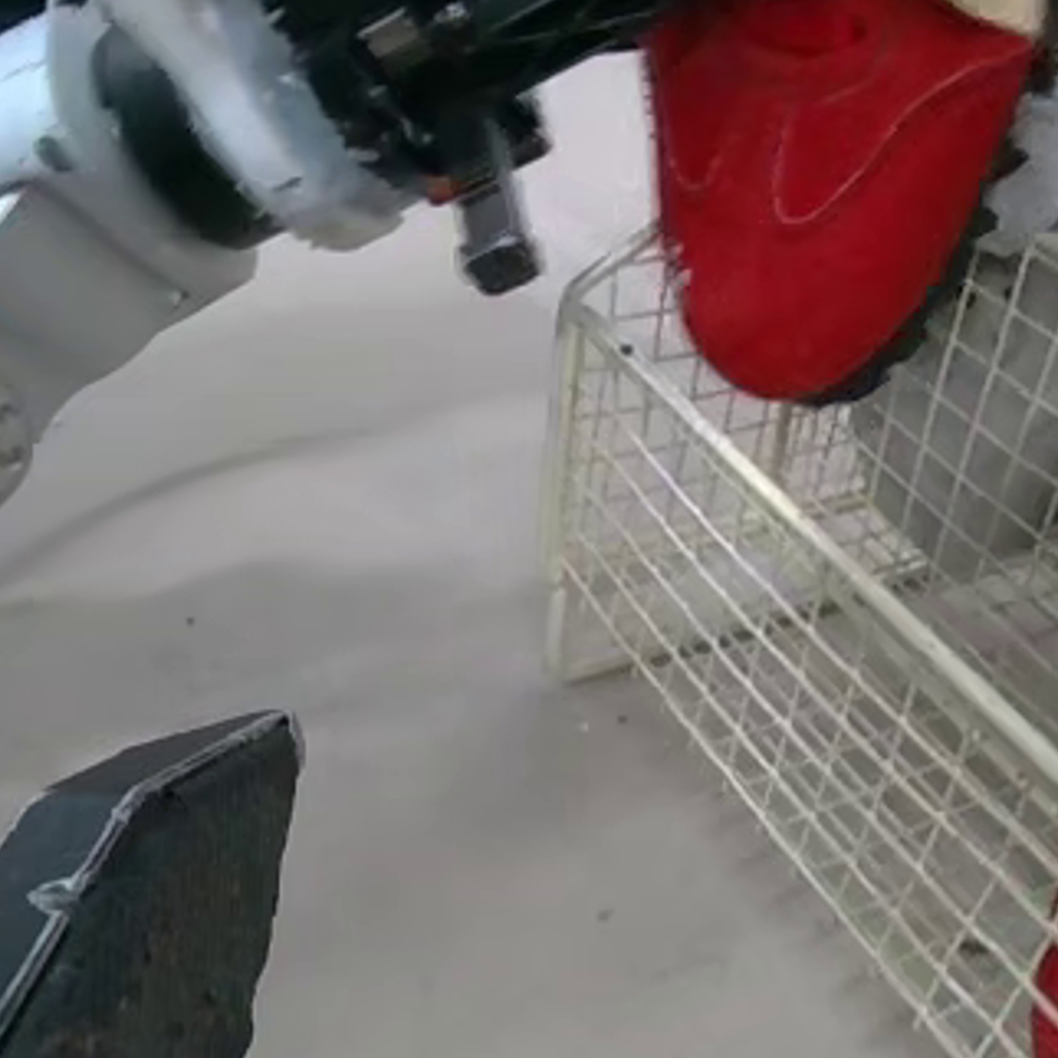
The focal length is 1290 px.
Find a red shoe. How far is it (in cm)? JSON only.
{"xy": [836, 93], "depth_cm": 19.9}
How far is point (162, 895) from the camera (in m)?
0.076
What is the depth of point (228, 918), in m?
0.086
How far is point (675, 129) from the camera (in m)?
0.220
